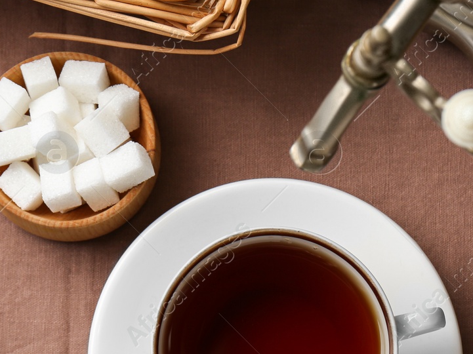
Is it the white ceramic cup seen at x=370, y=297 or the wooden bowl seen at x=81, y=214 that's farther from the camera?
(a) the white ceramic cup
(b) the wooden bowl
b
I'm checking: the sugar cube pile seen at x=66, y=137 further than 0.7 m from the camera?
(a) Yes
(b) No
b
